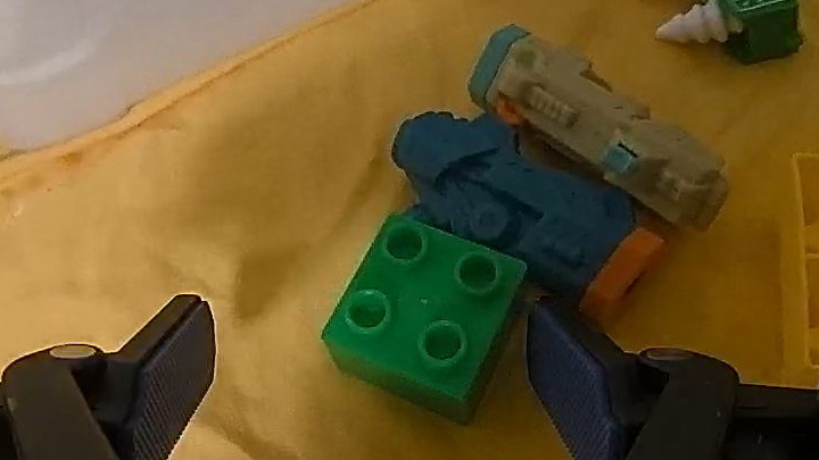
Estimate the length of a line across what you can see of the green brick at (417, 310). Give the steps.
Actual span ≈ 3.0 cm
Endpoints: (350, 279), (500, 348)
Apparent span = √((500 - 350)² + (348 - 279)²) = 165 px
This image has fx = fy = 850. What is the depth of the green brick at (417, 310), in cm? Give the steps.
Distance from the camera = focal length · actual span / apparent span = 850 · 3.0 / 165 = 15.5 cm
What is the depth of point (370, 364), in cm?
14.3
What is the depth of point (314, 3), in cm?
19.6
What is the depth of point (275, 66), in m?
0.20
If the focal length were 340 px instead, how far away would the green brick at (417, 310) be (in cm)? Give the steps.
Distance from the camera = focal length · actual span / apparent span = 340 · 3.0 / 165 = 6.2 cm
